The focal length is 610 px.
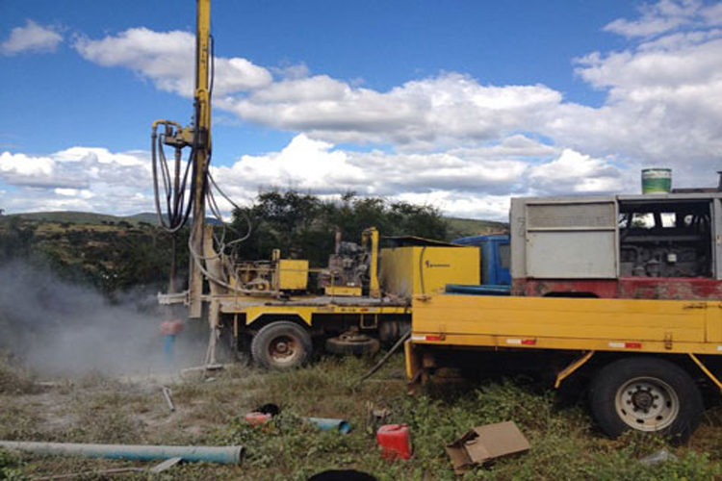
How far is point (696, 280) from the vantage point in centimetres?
675

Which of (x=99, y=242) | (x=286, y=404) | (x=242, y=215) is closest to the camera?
(x=286, y=404)

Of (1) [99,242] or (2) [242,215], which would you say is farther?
(1) [99,242]

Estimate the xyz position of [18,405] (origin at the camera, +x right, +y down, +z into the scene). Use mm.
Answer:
(-4332, 2090, 7691)

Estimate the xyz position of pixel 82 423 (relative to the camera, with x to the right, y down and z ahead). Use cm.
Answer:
(-317, 209, 691)

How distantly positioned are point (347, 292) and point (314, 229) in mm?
8886

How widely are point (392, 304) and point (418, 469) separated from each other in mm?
5363

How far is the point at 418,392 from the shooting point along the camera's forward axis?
24.0 ft

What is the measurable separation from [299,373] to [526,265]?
11.7 ft

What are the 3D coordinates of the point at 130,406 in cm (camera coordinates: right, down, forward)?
(-296, 213, 780)

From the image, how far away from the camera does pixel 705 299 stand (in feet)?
22.1

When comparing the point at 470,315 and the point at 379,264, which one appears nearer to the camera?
the point at 470,315

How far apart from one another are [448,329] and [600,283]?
2.00 m

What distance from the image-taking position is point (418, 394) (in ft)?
23.9

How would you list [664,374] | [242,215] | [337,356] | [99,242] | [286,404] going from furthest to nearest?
[99,242]
[242,215]
[337,356]
[286,404]
[664,374]

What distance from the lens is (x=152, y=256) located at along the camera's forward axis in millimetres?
16359

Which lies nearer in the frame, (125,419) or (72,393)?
(125,419)

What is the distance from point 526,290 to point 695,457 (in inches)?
103

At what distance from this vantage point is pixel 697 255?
24.0 ft

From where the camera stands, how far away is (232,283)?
444 inches

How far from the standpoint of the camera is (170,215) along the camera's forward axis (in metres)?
10.9

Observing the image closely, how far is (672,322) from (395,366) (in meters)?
4.97

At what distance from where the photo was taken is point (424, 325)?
652cm
